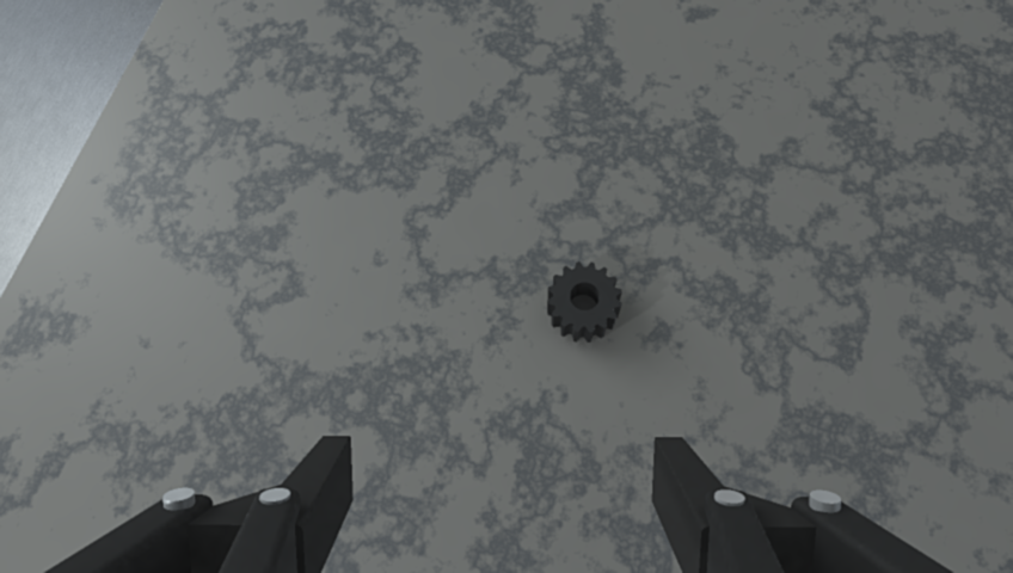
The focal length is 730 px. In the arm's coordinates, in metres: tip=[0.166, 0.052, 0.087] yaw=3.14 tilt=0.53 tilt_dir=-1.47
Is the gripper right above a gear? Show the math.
Gear: at (587, 287)
Going straight down, the gripper lands at: (525, 509)
Error right in the image ≈ 0.029 m
Error up in the image ≈ 0.094 m
Image right, in the arm's axes = (cos(yaw), sin(yaw)) = (cos(3.14), sin(3.14)) = (-1.000, 0.002)
Image up, in the arm's axes = (-sin(yaw), cos(yaw)) = (-0.002, -1.000)
Move = error right × image right + error up × image up = 0.029 × (-1.000, 0.002) + 0.094 × (-0.002, -1.000) = (-0.029, -0.094) m
Goal = tip + move = (0.166, 0.052) + (-0.029, -0.094) = (0.137, -0.042) m
Distance to move = √((-0.029)² + (-0.094)²) = 0.098 m
Lined up (within 0.02 m)? 0.098 ≥ 0.02, so no
